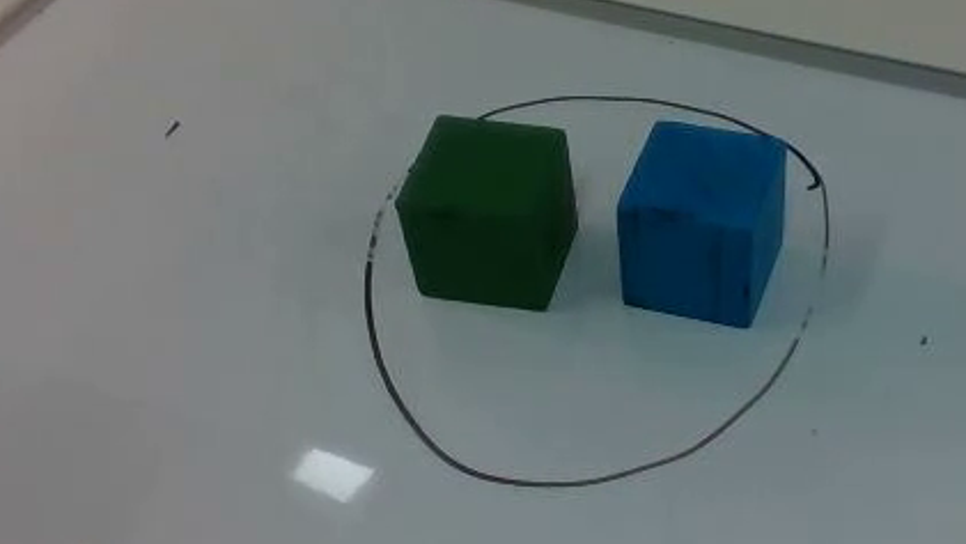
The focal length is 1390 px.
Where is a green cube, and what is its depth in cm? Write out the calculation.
Position in the image: (485, 205)
Opposite edges: (395, 202), (576, 222)
Span in pixels = √((576 - 395)² + (222 - 202)²) = 182 px
Real span ≈ 7.0 cm
Distance from the camera = focal length · real span / span in pixels = 1390 · 7.0 / 182 = 53.5 cm
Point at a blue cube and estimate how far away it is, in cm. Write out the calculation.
Position in the image: (698, 214)
Opposite edges: (681, 315), (719, 129)
Span in pixels = √((719 - 681)² + (315 - 129)²) = 190 px
Real span ≈ 6.9 cm
Distance from the camera = focal length · real span / span in pixels = 1390 · 6.9 / 190 = 50.5 cm
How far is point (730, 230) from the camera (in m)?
0.475
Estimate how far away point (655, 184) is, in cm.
48.8
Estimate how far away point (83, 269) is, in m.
0.553
